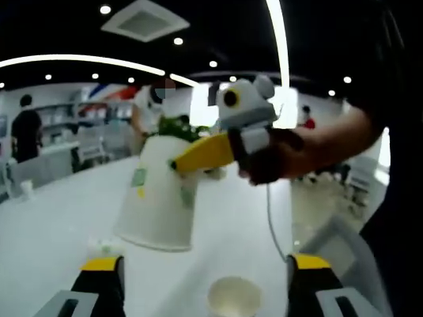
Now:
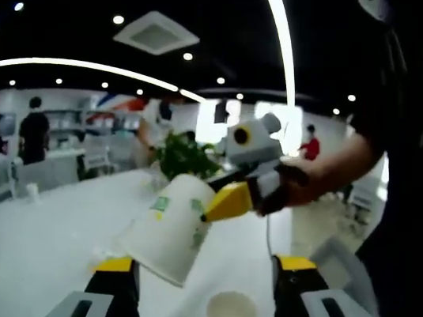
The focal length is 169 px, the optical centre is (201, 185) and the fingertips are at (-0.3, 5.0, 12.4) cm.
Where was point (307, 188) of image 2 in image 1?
[302, 154]
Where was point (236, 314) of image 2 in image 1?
[240, 299]
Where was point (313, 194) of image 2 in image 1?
[309, 163]
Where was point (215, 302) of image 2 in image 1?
[217, 287]
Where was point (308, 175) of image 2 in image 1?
[303, 140]
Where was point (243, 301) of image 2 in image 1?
[247, 287]
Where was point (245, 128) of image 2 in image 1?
[234, 90]
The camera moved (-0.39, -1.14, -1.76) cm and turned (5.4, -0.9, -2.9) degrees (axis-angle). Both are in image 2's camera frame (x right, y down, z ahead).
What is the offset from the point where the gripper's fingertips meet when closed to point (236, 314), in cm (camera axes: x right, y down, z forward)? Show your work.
Same point in image 1: (240, 299)
Lens distortion: too large to triangulate
Depth by eye ≈ 18.2 cm
Right of the camera ≈ 5.0 cm
Down from the camera ≈ 18.1 cm
From the fingertips = (right, down, depth) − fingertips = (5.0, 18.1, 18.2) − (-0.3, 5.0, 12.4) = (5.3, 13.1, 5.8) cm
Would closing now pinch that exact spot? no
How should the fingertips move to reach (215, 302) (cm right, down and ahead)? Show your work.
Same point in image 1: (217, 287)
Lens distortion: too large to triangulate
Depth by eye ≈ 20.0 cm
Right of the camera ≈ 2.0 cm
Down from the camera ≈ 16.8 cm
From the fingertips = (right, down, depth) − fingertips = (2.0, 16.8, 20.0) − (-0.3, 5.0, 12.4) = (2.3, 11.8, 7.6) cm
Would closing now pinch that exact spot? no
